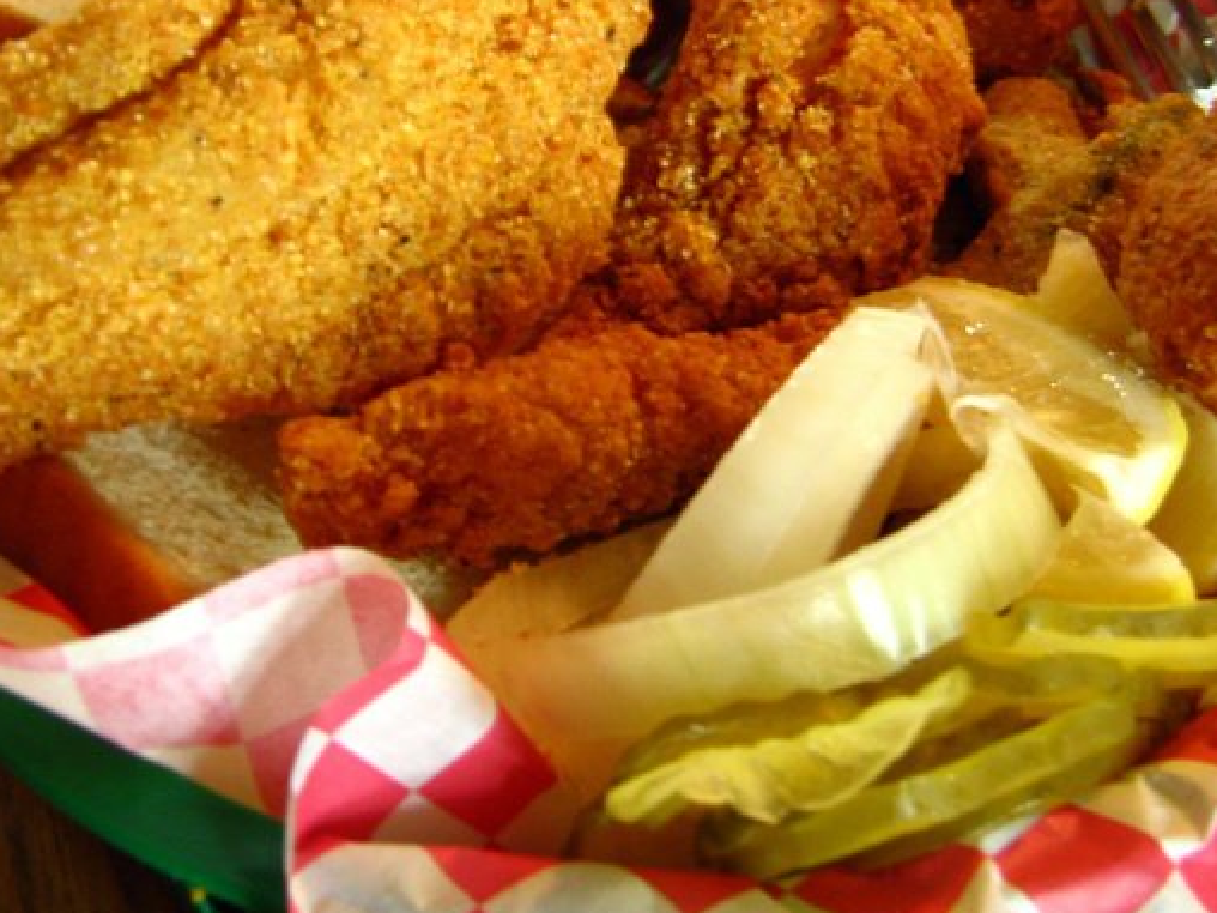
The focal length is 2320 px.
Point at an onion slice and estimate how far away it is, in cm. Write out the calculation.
Location: (784, 624)
Edges: (521, 720), (1057, 523)
Size in the image = √((1057 - 521)² + (720 - 523)²) = 571 px
Real size ≈ 7.5 cm
Distance = focal length × real size / size in the image = 2320 × 7.5 / 571 = 30.5 cm
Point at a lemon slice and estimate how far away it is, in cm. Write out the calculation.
Location: (1055, 394)
Edges: (911, 283), (1170, 482)
Size in the image = √((1170 - 911)² + (482 - 283)²) = 327 px
Real size ≈ 4.8 cm
Distance = focal length × real size / size in the image = 2320 × 4.8 / 327 = 34.1 cm
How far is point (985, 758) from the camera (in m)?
0.30
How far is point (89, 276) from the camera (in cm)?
31.1
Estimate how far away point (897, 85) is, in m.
0.38
